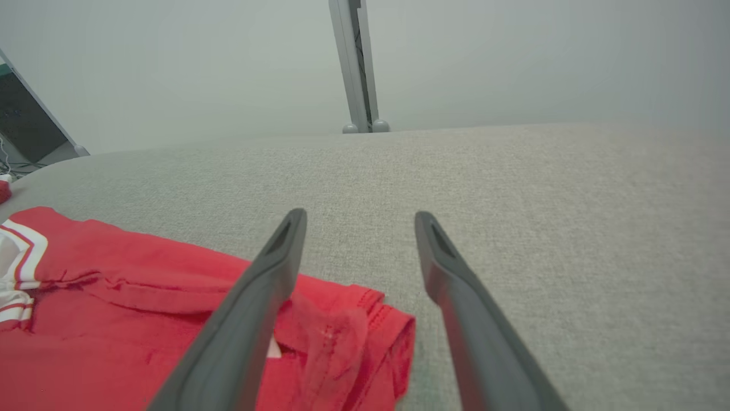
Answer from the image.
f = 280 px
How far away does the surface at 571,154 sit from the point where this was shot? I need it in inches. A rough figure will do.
10 inches
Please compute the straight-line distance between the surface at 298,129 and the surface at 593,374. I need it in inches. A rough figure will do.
27 inches
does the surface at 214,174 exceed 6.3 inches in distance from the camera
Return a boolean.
true
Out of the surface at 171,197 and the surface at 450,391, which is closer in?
the surface at 450,391
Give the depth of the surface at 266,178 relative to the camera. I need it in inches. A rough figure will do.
11 inches
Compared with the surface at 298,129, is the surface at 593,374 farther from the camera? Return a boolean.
false
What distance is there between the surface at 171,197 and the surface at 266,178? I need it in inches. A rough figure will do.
4 inches
